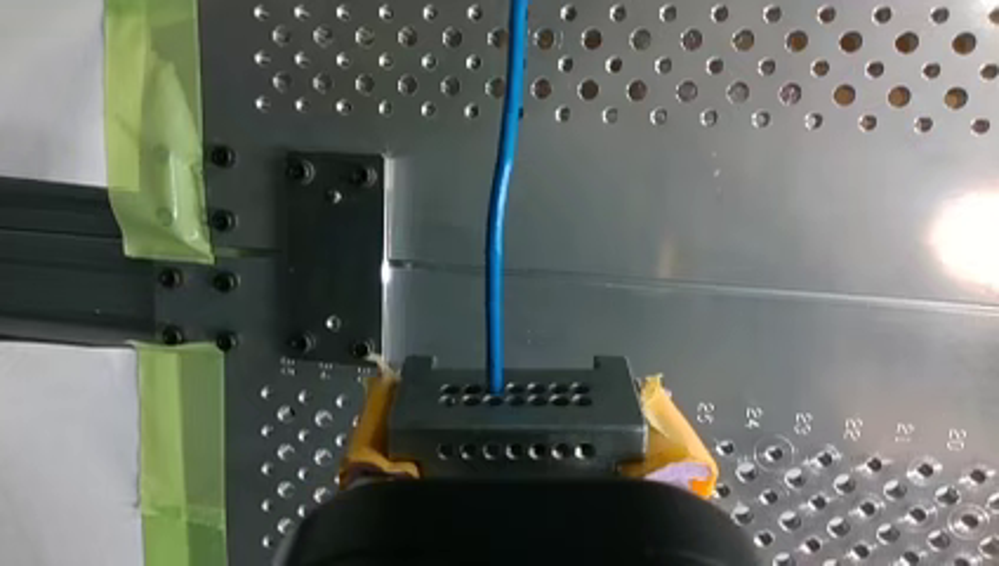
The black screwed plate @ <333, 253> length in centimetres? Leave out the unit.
9.6
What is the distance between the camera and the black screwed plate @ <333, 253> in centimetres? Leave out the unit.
33.1
